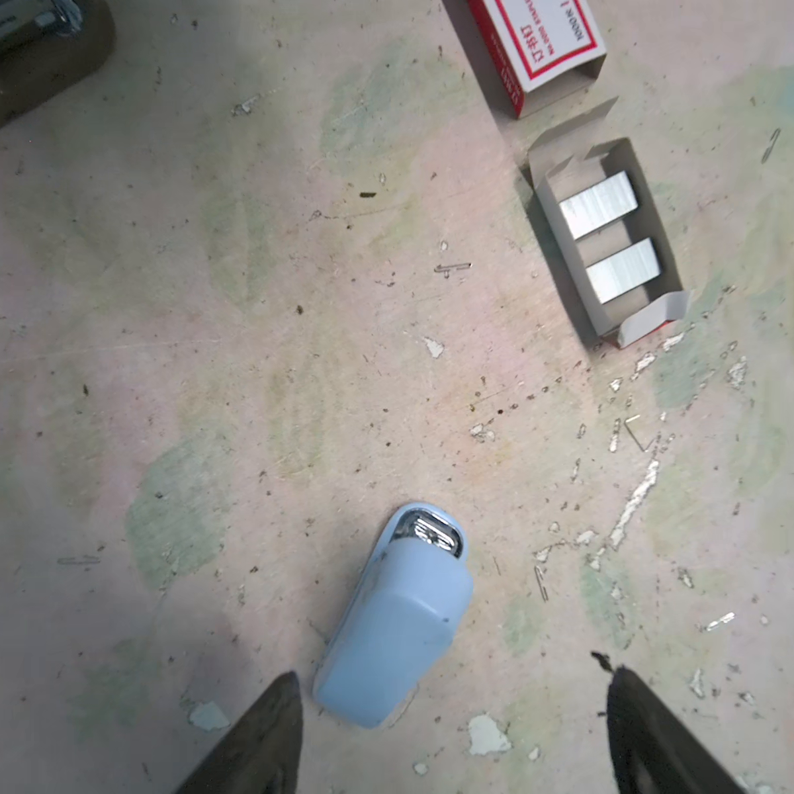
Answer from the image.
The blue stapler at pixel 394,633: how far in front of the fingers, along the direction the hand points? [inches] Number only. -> 0.7
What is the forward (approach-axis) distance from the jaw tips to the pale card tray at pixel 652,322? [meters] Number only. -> 0.081
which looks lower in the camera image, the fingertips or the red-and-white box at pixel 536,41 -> the fingertips
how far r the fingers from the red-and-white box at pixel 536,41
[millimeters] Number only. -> 169
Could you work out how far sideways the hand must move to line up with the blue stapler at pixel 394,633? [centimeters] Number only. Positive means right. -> -1.3
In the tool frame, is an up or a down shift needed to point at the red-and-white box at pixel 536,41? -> up
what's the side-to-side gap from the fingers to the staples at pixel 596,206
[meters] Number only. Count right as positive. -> +0.050
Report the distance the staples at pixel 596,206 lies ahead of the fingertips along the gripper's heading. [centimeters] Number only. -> 10.1
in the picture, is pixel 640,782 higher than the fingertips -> no
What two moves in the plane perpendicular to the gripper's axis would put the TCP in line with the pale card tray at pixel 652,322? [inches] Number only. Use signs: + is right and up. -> +2.6, +2.1
